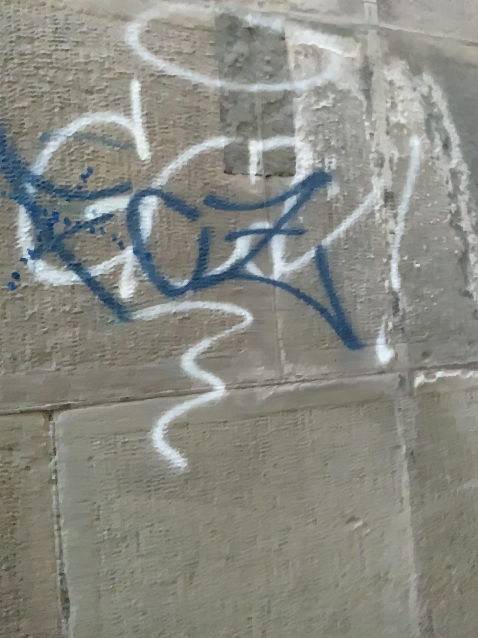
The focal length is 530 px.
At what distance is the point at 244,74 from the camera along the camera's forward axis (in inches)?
49.4

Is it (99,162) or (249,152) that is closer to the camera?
(99,162)

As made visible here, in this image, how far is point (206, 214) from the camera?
119cm

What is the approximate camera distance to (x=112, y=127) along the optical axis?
1137 millimetres

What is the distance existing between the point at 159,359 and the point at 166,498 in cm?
29

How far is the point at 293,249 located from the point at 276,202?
12 cm

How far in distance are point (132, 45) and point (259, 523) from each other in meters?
1.09

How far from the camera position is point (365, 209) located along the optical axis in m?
1.34

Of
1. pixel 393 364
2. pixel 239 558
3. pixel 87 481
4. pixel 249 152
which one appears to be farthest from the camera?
pixel 393 364

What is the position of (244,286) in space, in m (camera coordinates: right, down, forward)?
(0.01, -0.06, 1.21)

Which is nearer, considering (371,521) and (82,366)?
(82,366)

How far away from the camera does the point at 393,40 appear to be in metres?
1.41

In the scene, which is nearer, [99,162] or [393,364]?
[99,162]

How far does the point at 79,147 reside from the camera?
3.65ft

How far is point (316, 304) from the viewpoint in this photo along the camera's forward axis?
1265 mm

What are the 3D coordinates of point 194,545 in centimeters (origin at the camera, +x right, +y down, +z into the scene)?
(-9, 50, 112)

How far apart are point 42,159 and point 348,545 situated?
110 cm

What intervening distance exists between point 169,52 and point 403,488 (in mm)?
1171

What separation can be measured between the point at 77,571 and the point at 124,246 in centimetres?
66

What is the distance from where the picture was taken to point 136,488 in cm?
109

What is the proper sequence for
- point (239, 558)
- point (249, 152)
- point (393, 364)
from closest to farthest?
point (239, 558)
point (249, 152)
point (393, 364)

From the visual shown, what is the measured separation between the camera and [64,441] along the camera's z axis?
1.06 meters

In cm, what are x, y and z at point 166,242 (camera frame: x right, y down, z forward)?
(-16, -15, 115)
